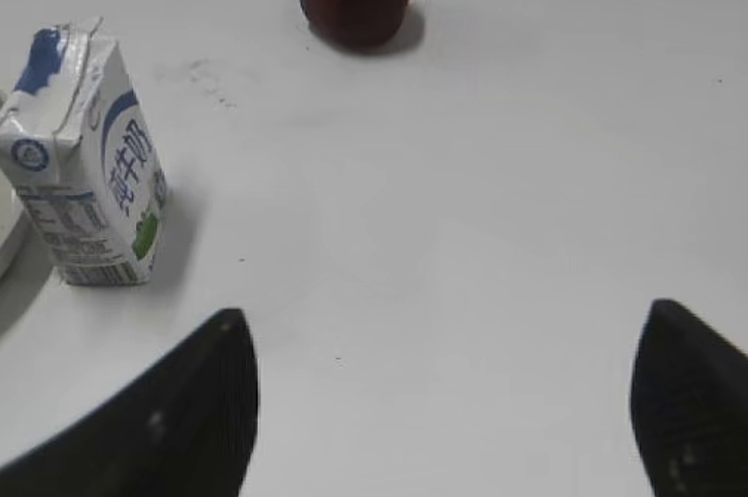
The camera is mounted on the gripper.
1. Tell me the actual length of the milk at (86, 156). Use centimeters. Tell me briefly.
Lengthwise, the milk at (86, 156) comes in at around 12.2 cm.
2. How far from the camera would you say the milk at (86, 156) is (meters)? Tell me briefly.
From the viewpoint of this photo, the milk at (86, 156) is 0.301 m away.
